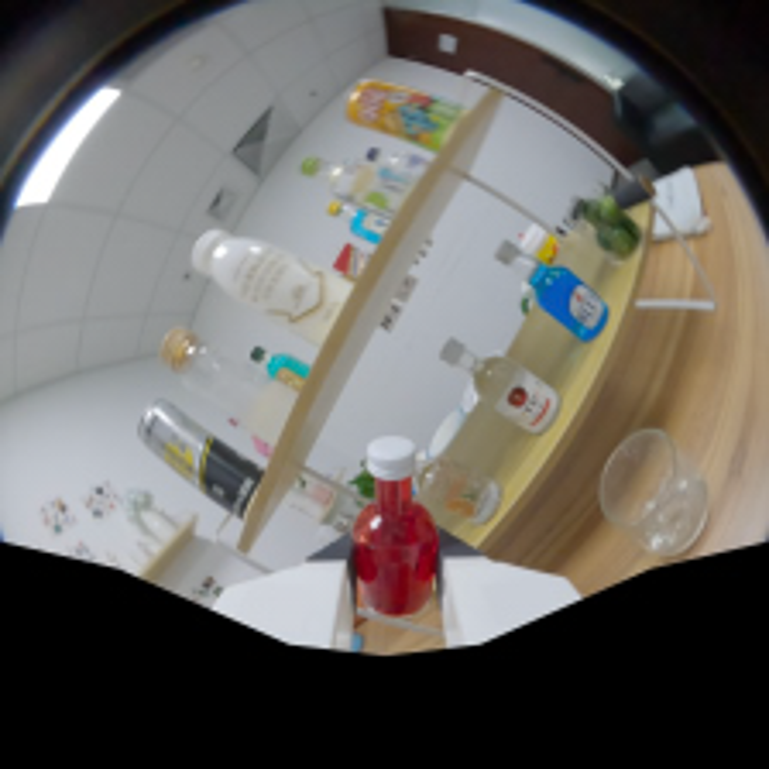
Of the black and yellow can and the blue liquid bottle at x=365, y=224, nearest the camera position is the black and yellow can.
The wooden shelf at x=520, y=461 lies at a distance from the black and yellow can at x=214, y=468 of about 10 in.
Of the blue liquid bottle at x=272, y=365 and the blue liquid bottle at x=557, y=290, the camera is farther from the blue liquid bottle at x=272, y=365.
